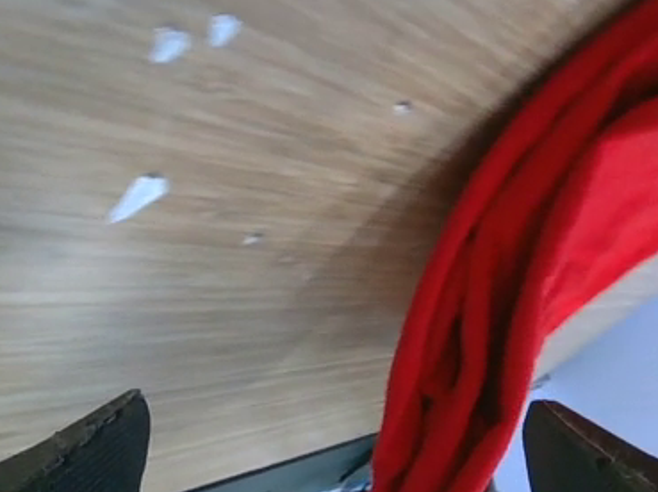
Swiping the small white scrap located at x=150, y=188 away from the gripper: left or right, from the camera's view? left
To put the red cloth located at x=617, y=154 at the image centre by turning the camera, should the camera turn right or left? right
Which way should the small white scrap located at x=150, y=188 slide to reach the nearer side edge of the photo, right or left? left
